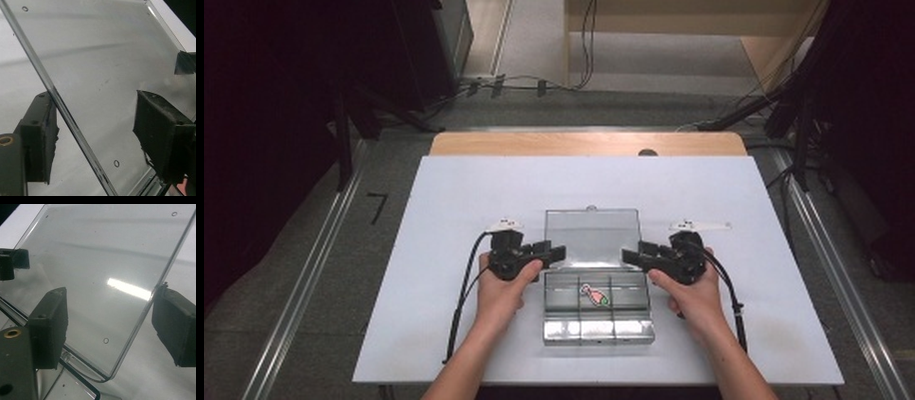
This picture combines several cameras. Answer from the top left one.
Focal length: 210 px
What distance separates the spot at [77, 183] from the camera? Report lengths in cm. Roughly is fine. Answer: 12
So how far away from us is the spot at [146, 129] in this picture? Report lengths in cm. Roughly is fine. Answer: 10
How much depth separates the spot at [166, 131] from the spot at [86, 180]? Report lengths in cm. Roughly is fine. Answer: 5
